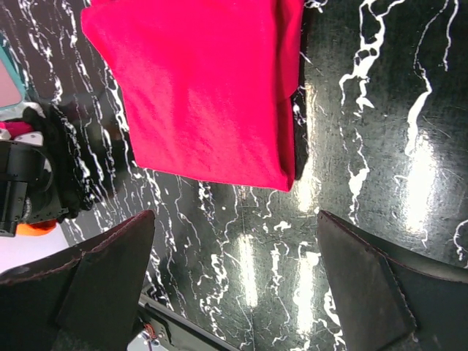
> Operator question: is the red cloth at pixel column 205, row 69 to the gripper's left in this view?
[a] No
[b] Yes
b
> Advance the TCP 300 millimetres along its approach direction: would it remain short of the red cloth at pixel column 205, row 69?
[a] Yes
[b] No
b
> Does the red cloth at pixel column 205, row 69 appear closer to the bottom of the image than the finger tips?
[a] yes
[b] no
b
